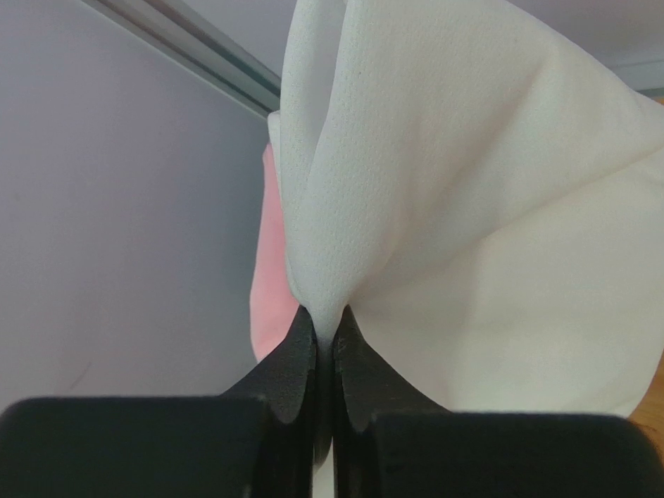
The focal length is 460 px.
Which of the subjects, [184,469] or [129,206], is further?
[129,206]

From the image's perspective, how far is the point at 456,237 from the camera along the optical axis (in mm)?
162

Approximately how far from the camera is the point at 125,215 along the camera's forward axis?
34.5 cm

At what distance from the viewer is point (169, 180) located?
37.6cm

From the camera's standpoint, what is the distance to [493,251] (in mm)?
176

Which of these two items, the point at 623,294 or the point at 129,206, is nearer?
the point at 623,294

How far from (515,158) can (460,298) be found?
0.055 metres

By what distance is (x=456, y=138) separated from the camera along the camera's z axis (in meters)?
0.147

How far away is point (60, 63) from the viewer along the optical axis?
0.976 ft

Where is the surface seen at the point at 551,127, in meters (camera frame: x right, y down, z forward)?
(0.076, -0.042, 0.159)

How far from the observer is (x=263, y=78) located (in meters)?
0.420

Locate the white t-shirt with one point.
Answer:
[497,239]

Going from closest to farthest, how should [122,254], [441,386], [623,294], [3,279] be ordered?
1. [441,386]
2. [623,294]
3. [3,279]
4. [122,254]

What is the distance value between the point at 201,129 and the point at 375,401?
1.221ft

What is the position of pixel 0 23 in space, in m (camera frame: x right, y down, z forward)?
(-0.196, -0.133, 0.268)

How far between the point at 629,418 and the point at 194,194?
0.375 metres

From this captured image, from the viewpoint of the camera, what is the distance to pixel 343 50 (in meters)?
0.122

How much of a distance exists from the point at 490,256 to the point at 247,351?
33.5cm
